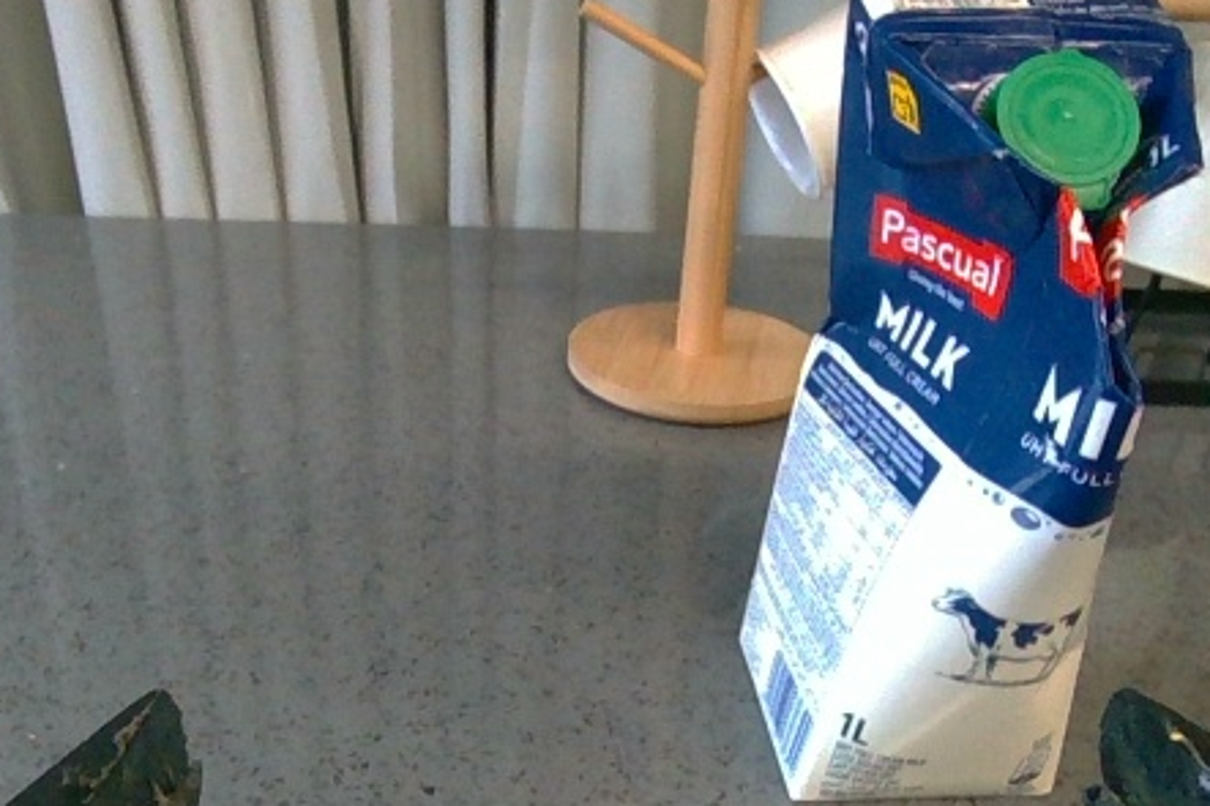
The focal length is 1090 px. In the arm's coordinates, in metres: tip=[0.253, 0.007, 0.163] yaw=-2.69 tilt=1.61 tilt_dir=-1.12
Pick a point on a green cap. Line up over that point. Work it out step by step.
Green cap: pixel (1063, 113)
Going straight down, the gripper lands: below the picture
Offset right in the picture ≈ 0.101 m
Offset up in the picture ≈ 0.152 m
Picture right, in the arm's axes = (cos(yaw), sin(yaw)) = (cos(-2.69), sin(-2.69)) = (-0.900, -0.436)
Picture up, in the arm's axes = (-sin(yaw), cos(yaw)) = (0.436, -0.900)
Move = offset right * picture right + offset up * picture up = 0.101 * (-0.900, -0.436) + 0.152 * (0.436, -0.900) = (-0.025, -0.181) m
Target = tip + move = (0.253, 0.007) + (-0.025, -0.181) = (0.228, -0.174) m
Distance to move = sqrt((-0.025)^2 + (-0.181)^2) = 0.183 m
Lined up before the move (within 0.02 m)? 0.183 >= 0.02, so no
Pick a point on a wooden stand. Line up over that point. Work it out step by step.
Wooden stand: pixel (695, 359)
Going straight down, the gripper lands: below the picture
Offset right in the picture ≈ 0.078 m
Offset up in the picture ≈ 0.418 m
Picture right, in the arm's axes = (cos(yaw), sin(yaw)) = (cos(-2.69), sin(-2.69)) = (-0.900, -0.436)
Picture up, in the arm's axes = (-sin(yaw), cos(yaw)) = (0.436, -0.900)
Move = offset right * picture right + offset up * picture up = 0.078 * (-0.900, -0.436) + 0.418 * (0.436, -0.900) = (0.112, -0.410) m
Target = tip + move = (0.253, 0.007) + (0.112, -0.410) = (0.365, -0.403) m
Distance to move = sqrt(0.112^2 + (-0.410)^2) = 0.425 m
Lined up before the move (within 0.02 m)? 0.425 >= 0.02, so no
